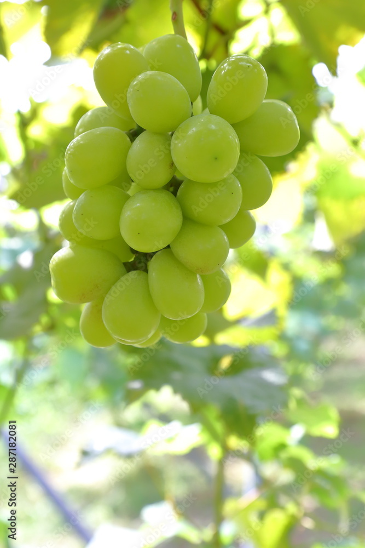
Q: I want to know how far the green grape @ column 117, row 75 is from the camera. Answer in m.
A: 0.296 metres
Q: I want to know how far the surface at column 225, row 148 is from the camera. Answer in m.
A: 0.272 metres
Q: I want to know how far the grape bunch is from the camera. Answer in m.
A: 0.298 metres
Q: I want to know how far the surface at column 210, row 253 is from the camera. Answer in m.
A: 0.288 metres
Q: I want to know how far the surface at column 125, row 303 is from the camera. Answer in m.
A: 0.292 metres
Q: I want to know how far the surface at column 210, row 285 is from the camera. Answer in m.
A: 0.320 metres
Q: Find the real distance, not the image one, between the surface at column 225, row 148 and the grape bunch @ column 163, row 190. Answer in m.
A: 0.039 metres
